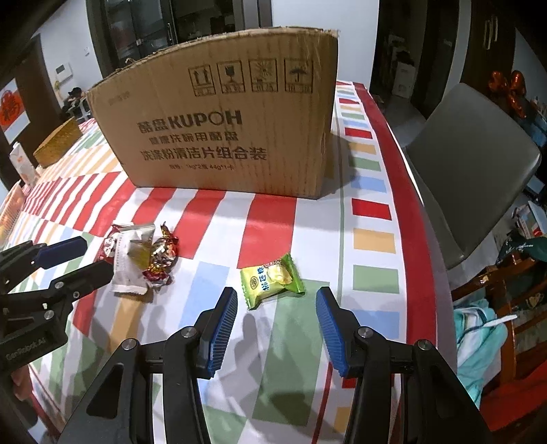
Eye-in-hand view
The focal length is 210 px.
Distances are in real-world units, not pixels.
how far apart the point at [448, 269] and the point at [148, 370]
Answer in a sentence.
The actual distance between the point at [448, 269] and the point at [148, 370] is close to 57.2 cm.

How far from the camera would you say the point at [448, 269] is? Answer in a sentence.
The scene depth at the point at [448, 269] is 38.5 cm.

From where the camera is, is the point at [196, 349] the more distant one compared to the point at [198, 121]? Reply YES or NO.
NO

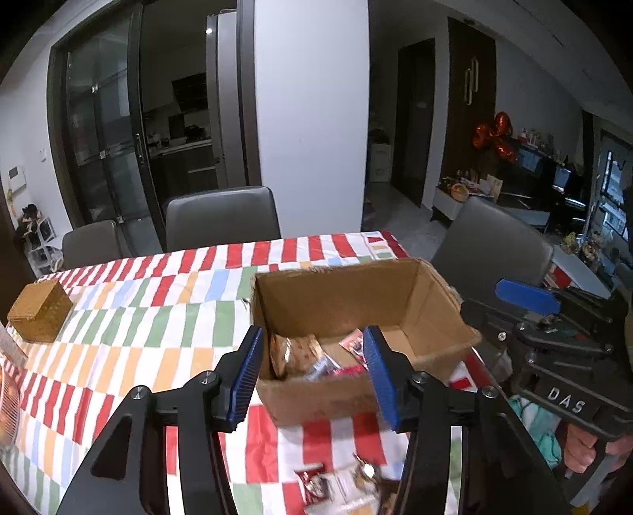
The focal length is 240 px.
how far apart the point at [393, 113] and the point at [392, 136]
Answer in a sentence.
The actual distance between the point at [393, 113] and the point at [392, 136] is close to 34.1 cm.

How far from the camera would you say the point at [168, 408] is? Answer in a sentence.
The scene depth at the point at [168, 408] is 6.5 cm.

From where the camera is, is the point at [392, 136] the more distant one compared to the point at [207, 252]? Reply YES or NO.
YES

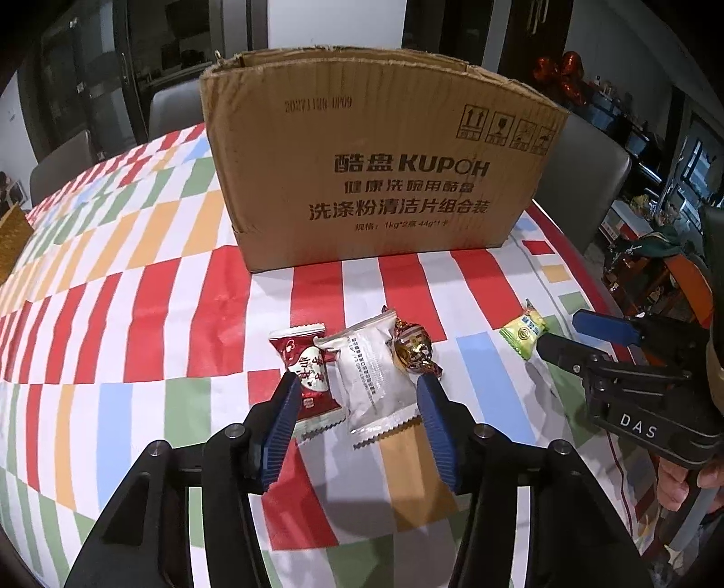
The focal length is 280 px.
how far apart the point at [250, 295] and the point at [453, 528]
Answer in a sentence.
The actual distance between the point at [250, 295] and the point at [453, 528] is close to 20.3 cm.

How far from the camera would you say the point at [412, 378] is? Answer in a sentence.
The scene depth at the point at [412, 378] is 15.6 cm.

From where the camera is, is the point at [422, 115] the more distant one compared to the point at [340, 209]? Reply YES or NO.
NO

